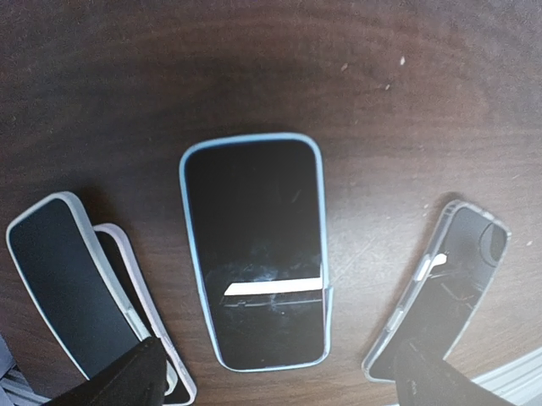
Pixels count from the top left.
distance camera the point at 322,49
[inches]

Measured from the camera, the point at 322,49 is 5.6 inches away.

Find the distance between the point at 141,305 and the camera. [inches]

The point at 141,305 sits 6.3 inches from the camera.

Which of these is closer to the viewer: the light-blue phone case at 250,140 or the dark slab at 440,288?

Of the light-blue phone case at 250,140 and the dark slab at 440,288, the shallower in depth is the light-blue phone case.

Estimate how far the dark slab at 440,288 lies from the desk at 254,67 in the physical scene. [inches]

The actual distance between the desk at 254,67 and the dark slab at 440,288 is close to 7.4 inches.

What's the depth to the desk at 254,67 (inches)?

The desk at 254,67 appears at a camera distance of 5.7 inches.

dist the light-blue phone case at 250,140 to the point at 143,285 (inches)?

Measured in 3D, the distance from the light-blue phone case at 250,140 to the point at 143,285 is 4.4 inches.

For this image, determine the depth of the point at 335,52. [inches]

In this image, the depth of the point at 335,52 is roughly 5.7 inches.

